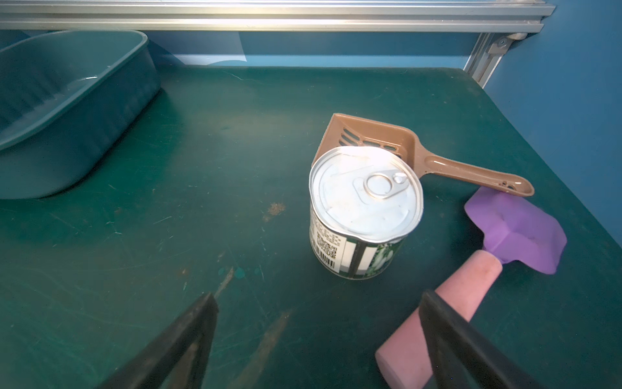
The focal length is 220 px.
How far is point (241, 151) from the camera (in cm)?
26.7
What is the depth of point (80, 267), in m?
0.18
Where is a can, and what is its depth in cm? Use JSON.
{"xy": [366, 191], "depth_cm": 15.2}
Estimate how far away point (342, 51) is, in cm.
40.3
